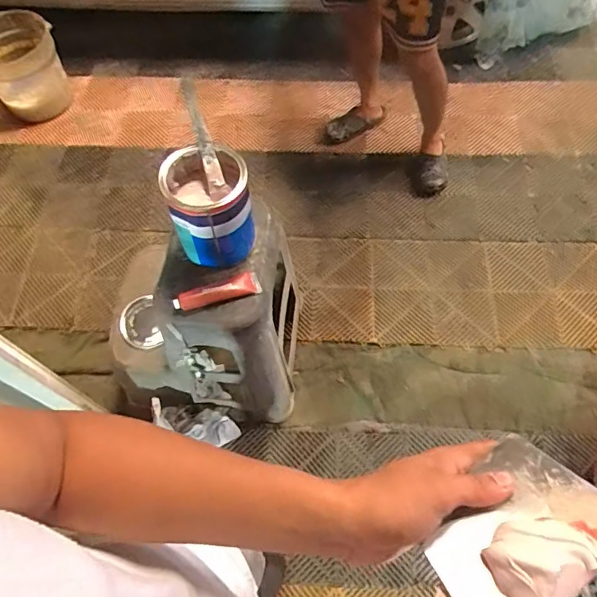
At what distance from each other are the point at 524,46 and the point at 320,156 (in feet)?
3.458

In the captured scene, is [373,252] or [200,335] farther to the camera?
[373,252]

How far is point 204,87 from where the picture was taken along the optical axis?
2.138 m

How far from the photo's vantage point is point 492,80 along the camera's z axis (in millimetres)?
2186

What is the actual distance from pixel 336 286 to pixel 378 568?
0.842 meters

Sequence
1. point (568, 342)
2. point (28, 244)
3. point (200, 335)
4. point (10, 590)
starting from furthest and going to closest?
1. point (28, 244)
2. point (568, 342)
3. point (200, 335)
4. point (10, 590)

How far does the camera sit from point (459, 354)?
1.582 m

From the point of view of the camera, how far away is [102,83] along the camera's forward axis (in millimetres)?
2050

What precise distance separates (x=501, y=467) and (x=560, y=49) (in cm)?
240.1

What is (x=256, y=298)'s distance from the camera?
3.419 ft

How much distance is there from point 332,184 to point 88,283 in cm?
95.0

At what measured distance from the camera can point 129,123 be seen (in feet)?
6.802

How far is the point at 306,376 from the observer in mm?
1586

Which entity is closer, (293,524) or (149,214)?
(293,524)

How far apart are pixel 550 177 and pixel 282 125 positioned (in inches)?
40.61

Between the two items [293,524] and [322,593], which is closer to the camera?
[293,524]

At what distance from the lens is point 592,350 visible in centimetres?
158.8

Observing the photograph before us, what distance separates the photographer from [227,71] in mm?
2207

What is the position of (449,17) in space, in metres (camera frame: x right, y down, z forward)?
(0.592, -1.103, 2.005)

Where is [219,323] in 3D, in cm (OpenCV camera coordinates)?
(-16.0, 4.9, 102.9)

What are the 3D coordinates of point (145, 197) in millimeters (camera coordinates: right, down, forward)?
(-555, -366, 1859)

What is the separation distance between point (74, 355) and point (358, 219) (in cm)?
105.8

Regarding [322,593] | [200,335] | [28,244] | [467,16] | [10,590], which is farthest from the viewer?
[467,16]
